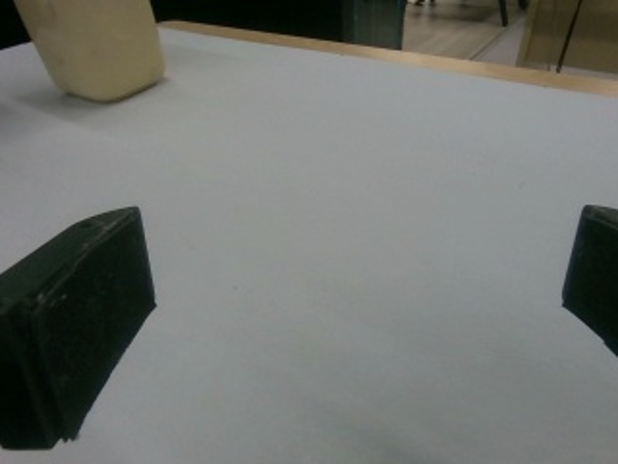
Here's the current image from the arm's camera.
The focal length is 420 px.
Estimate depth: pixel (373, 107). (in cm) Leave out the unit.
34
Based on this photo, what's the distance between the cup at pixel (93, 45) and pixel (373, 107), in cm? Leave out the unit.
23
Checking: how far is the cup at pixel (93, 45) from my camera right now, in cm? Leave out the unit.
34
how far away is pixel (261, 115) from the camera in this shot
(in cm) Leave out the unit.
34
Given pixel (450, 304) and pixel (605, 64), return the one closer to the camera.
pixel (450, 304)
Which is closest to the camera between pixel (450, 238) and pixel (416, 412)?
pixel (416, 412)
